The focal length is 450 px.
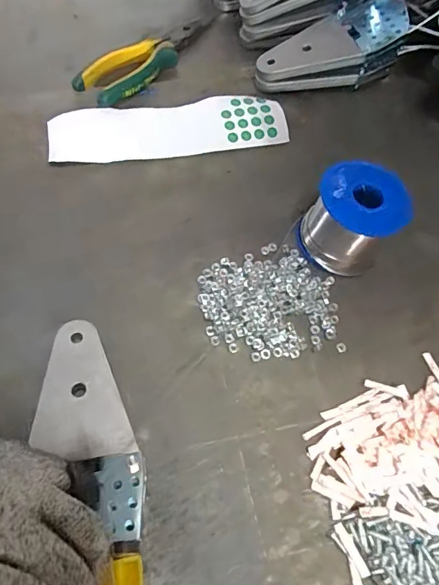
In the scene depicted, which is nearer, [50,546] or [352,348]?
[50,546]

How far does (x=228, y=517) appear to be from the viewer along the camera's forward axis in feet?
0.95

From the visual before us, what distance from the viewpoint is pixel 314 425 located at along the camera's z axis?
0.32 meters

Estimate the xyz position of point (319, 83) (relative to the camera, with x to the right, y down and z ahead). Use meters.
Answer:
(0.098, -0.212, 0.443)

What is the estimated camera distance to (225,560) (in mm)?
280

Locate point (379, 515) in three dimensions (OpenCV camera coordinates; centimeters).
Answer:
(9.3, 13.1, 29.6)

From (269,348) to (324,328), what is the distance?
0.05m

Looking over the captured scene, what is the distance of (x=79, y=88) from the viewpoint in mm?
399

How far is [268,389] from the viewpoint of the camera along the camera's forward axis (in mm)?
325

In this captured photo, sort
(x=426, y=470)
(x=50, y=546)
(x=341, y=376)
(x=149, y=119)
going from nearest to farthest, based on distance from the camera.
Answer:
1. (x=50, y=546)
2. (x=426, y=470)
3. (x=341, y=376)
4. (x=149, y=119)

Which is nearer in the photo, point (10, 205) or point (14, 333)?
point (14, 333)

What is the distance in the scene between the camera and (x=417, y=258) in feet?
1.28

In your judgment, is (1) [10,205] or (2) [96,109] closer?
(1) [10,205]

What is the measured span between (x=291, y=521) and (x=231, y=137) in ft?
1.01

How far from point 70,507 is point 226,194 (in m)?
0.28

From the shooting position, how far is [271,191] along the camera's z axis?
15.51 inches

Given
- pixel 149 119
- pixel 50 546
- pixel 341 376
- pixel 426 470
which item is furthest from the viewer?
pixel 149 119

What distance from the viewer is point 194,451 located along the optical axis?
11.85 inches

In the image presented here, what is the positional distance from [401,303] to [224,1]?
0.38 meters

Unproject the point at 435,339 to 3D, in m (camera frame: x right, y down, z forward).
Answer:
(0.158, 0.032, 0.358)

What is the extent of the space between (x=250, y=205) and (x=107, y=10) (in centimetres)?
30.5

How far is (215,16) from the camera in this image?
0.49 m

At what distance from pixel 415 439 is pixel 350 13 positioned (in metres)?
0.41
